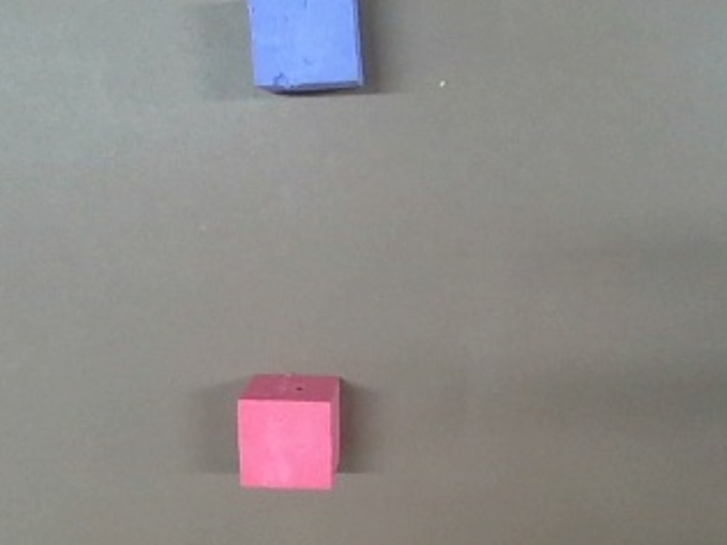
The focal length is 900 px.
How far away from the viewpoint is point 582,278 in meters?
0.59

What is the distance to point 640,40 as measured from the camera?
0.57 metres

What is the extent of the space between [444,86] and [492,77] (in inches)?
1.23

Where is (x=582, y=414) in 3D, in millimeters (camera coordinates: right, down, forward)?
(151, 98, 608)

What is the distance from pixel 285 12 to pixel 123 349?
0.832 feet

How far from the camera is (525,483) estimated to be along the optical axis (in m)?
0.62

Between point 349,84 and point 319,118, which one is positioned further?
point 319,118

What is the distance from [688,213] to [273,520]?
0.35 metres

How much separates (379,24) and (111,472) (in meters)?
0.36

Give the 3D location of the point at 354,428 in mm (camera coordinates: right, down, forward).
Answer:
(-6, 109, 619)

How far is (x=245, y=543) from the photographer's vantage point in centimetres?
63.7

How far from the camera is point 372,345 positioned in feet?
2.00

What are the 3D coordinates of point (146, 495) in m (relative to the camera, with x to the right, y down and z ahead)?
(-0.156, 0.161, 0.635)

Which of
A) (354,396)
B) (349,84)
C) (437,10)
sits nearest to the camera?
(349,84)

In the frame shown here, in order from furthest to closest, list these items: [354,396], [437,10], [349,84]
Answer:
[354,396] → [437,10] → [349,84]

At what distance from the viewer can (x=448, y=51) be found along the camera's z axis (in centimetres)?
58.0

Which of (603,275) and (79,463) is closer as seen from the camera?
(603,275)

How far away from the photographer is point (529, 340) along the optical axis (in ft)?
1.98

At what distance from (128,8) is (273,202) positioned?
15.2cm

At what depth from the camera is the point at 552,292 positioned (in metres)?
0.60

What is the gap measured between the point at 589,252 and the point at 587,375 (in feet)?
0.27

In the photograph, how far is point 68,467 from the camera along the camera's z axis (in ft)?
2.08
